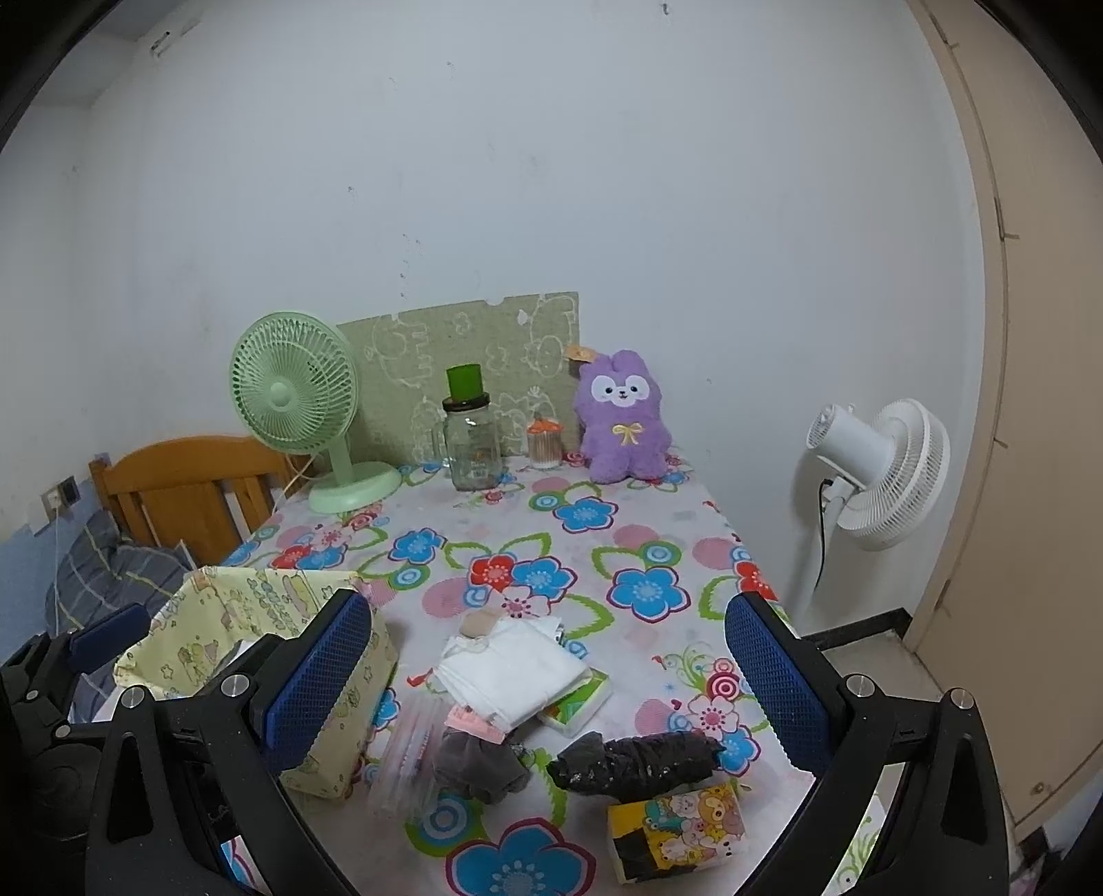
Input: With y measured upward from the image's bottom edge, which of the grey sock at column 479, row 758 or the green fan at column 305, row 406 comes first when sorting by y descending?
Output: the green fan
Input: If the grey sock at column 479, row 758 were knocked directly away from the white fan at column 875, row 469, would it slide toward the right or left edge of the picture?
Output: left
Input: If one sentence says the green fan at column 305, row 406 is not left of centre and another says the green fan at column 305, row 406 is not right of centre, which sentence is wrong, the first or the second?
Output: the first
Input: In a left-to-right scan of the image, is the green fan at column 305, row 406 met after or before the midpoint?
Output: before
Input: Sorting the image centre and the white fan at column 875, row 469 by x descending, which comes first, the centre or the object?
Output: the object
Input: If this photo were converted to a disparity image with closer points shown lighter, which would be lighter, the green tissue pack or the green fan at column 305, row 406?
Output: the green tissue pack
